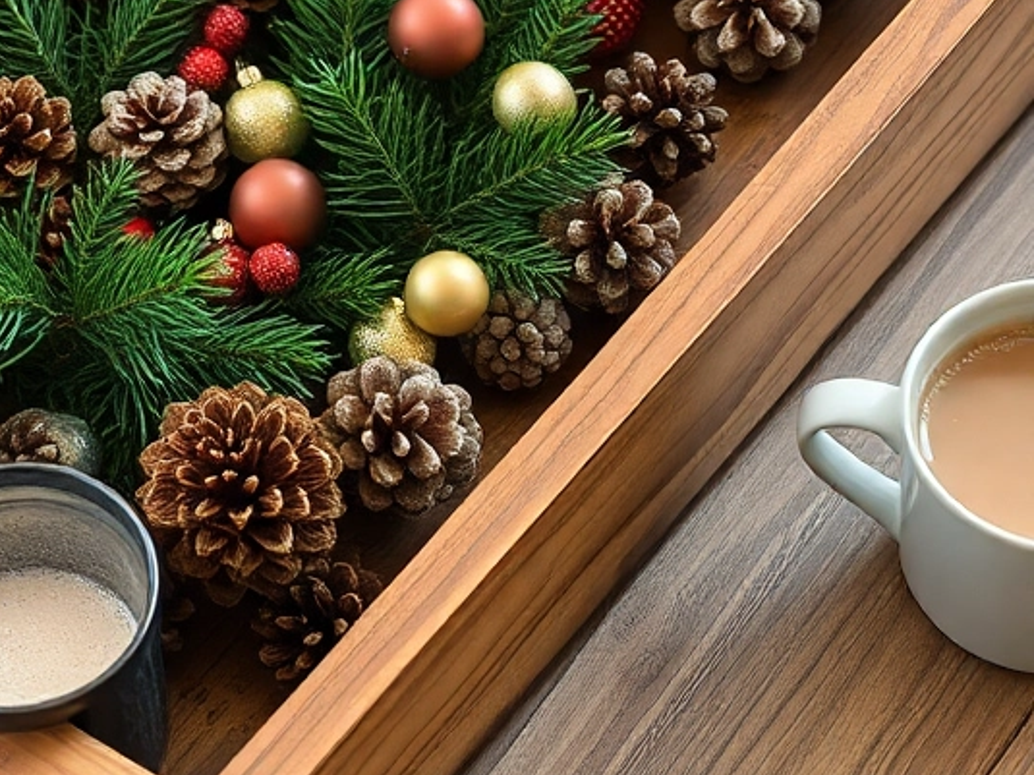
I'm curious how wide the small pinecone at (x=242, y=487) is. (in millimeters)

My estimate is 59 millimeters.

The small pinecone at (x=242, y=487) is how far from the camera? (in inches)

41.8 inches or so.

